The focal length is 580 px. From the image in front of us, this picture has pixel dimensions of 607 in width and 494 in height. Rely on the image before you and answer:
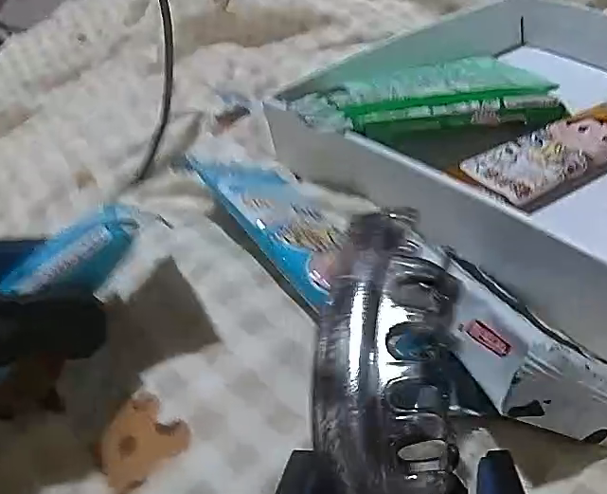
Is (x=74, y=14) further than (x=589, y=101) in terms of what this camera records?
Yes

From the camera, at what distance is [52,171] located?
0.931 feet

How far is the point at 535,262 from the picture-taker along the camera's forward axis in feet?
0.54

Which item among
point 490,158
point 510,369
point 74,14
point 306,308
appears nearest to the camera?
point 510,369

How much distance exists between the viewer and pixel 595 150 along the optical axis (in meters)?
0.23

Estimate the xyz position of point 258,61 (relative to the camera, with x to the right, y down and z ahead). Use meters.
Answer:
(-0.033, -0.124, 0.379)

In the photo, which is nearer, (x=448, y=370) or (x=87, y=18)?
(x=448, y=370)

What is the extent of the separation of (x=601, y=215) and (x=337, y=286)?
0.451ft

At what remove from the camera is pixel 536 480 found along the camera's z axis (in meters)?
0.12

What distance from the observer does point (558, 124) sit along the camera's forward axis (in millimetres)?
250

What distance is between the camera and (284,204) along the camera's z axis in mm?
195

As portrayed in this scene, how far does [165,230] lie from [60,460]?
3.55 inches

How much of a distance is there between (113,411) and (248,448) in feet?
0.15

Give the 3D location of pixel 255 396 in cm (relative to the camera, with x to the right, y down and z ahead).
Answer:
(-1.3, 3.8, 14.7)

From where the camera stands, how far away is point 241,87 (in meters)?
0.34

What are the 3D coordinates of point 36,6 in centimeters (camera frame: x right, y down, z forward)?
(-74.7, -66.5, 138.8)

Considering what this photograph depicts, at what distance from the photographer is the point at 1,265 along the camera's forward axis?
0.532ft

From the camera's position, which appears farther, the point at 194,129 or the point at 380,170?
the point at 194,129

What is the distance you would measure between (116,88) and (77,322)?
12.78 inches

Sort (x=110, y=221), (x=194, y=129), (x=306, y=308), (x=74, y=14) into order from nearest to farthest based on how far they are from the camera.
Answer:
(x=110, y=221)
(x=306, y=308)
(x=194, y=129)
(x=74, y=14)

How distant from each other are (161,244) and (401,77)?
0.507 feet

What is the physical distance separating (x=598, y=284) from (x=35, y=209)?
0.25m

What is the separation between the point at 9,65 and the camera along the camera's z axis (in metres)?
0.48
